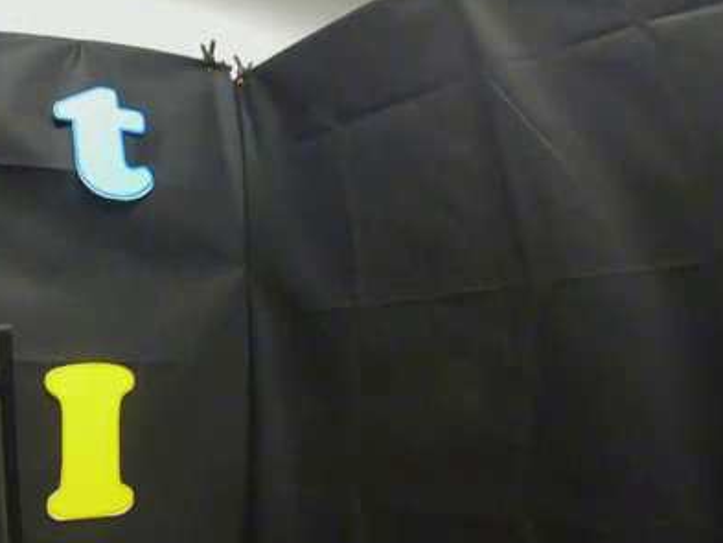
I want to know how far the spot at (x=471, y=56) is from the camera. Tell me briefly. -> The depth of the spot at (x=471, y=56) is 89.5cm.
Which of these two is further from the camera: the spot at (x=65, y=531), the spot at (x=28, y=39)? Use a full sentence. -> Comparing how far the spot at (x=65, y=531) and the spot at (x=28, y=39) are from the camera, the farther is the spot at (x=28, y=39).
the spot at (x=175, y=131) vs the spot at (x=159, y=407), which is further away
Use a full sentence. -> Seen from the camera, of the spot at (x=175, y=131) and the spot at (x=159, y=407) the further one is the spot at (x=175, y=131).
depth of the spot at (x=24, y=89)
Use a full sentence. -> Relative to the camera, the spot at (x=24, y=89) sits at a depth of 97.1cm.
Check: the spot at (x=173, y=240) nearer than 60cm to camera? Yes or no? -> no
How far apart are the spot at (x=173, y=240) and the spot at (x=28, y=39) in real space, point to point? Use a full sentence. -> The spot at (x=173, y=240) and the spot at (x=28, y=39) sit about 58.0cm from each other.
If you stretched a string from the spot at (x=159, y=407) straight to the spot at (x=65, y=531), how long would it be? Use a full sentence. -> The distance separating the spot at (x=159, y=407) and the spot at (x=65, y=531) is roughly 31.7cm.
